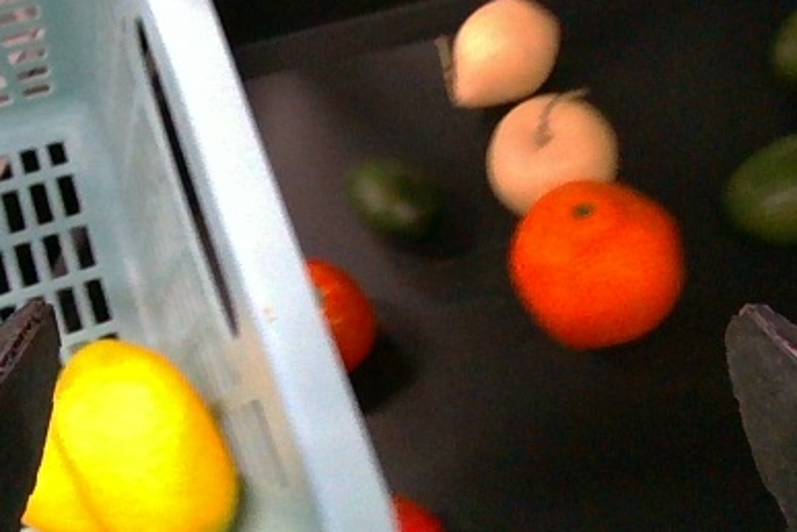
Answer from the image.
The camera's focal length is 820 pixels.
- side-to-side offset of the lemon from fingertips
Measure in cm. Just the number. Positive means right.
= -7.4
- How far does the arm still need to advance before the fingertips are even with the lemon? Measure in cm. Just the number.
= 11.6
